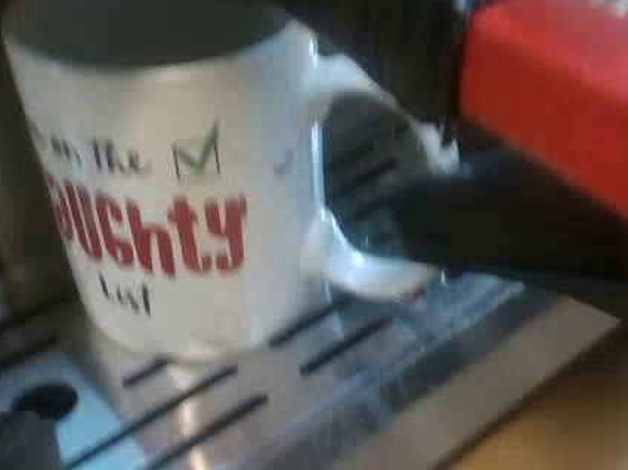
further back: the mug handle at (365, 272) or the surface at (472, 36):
The mug handle at (365, 272).
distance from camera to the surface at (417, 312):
10.9 in.
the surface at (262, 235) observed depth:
9.8 in.
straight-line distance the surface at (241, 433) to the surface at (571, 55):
6.3 in.
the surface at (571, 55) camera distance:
4.5 in.
